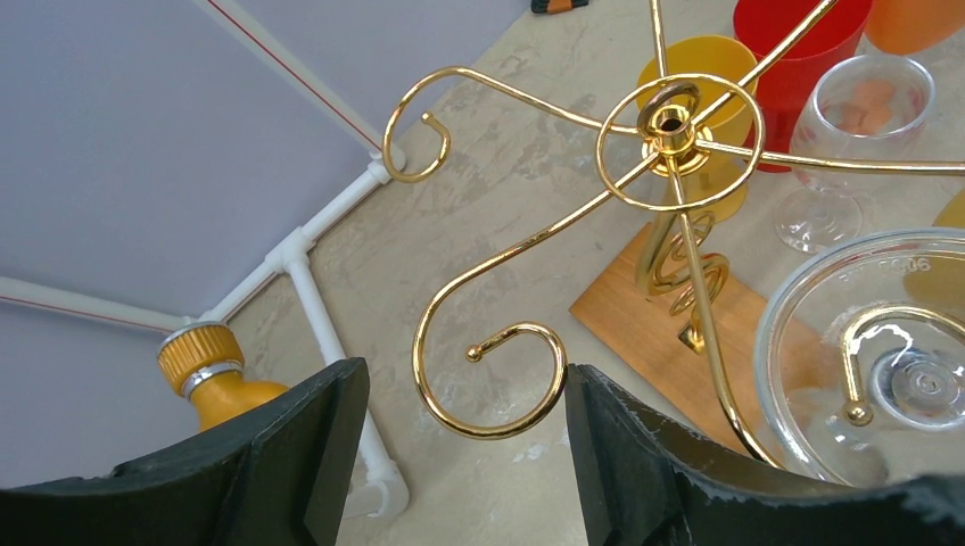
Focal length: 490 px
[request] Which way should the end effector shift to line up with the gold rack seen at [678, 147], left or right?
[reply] Right
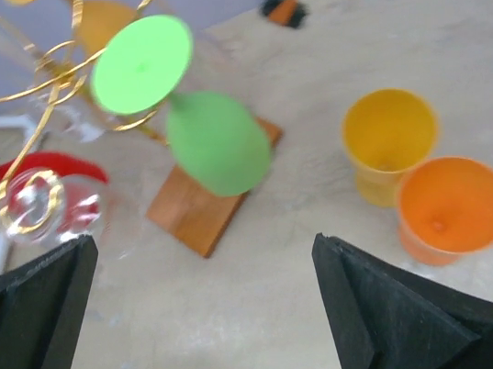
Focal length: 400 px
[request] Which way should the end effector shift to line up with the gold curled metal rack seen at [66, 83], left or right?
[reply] Left
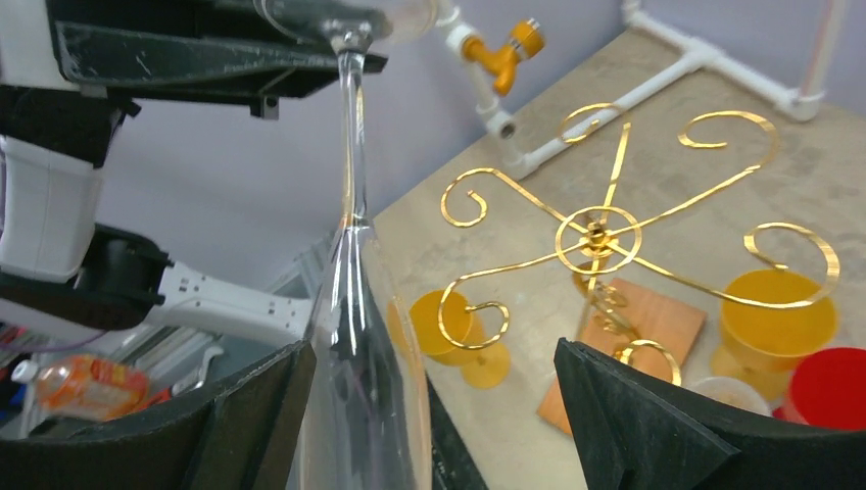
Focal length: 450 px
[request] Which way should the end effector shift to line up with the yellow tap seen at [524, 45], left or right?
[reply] Right
